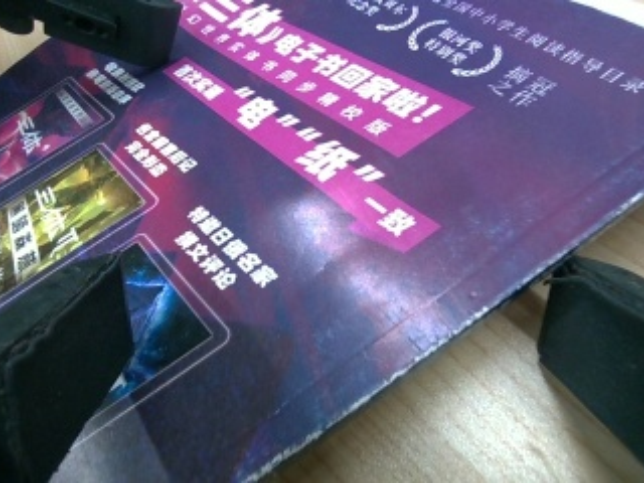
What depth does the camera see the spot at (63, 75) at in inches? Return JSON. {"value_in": 6.4}
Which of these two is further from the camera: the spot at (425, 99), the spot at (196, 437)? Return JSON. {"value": "spot at (425, 99)"}
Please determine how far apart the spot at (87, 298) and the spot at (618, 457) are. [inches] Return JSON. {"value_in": 4.1}
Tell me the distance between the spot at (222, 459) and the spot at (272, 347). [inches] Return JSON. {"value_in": 0.8}
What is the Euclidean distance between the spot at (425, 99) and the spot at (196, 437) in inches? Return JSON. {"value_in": 3.4}
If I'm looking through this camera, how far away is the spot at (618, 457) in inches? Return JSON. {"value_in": 3.6}
